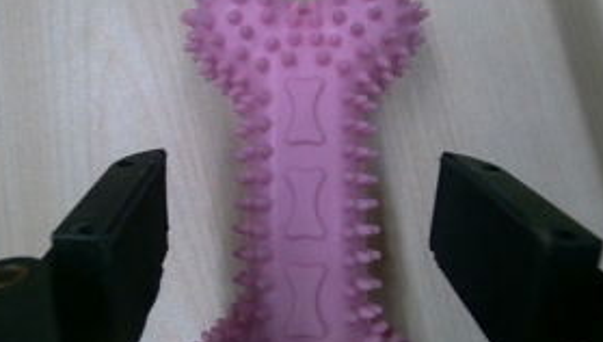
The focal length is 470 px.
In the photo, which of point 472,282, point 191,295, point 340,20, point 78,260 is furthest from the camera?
point 191,295

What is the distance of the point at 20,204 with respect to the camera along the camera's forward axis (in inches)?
5.15

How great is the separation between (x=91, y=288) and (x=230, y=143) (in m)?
0.073

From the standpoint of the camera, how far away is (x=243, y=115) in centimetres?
11.4

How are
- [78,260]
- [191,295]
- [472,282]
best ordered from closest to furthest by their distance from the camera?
[78,260] → [472,282] → [191,295]

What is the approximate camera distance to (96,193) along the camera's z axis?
76 mm

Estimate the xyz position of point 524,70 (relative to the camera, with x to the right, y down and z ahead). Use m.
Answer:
(0.061, -0.028, 0.136)

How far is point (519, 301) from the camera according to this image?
0.246 feet

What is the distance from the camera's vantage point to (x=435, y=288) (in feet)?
0.430

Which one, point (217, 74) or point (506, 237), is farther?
point (217, 74)

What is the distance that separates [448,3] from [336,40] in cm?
4.8

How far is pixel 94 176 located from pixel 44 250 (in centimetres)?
2.5

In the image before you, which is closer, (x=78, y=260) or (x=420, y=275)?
(x=78, y=260)

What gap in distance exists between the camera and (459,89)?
0.443 ft

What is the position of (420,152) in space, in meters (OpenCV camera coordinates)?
(0.032, -0.005, 0.134)

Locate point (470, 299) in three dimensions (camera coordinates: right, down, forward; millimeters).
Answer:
(30, 23, 89)

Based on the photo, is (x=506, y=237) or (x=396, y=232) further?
(x=396, y=232)

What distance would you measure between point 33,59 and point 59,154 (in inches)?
1.22

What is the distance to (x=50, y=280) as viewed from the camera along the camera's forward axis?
62 mm

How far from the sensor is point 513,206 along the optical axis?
77 mm

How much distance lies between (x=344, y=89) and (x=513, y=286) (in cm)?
5.5

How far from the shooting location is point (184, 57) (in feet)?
0.442

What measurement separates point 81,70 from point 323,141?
7.9 cm
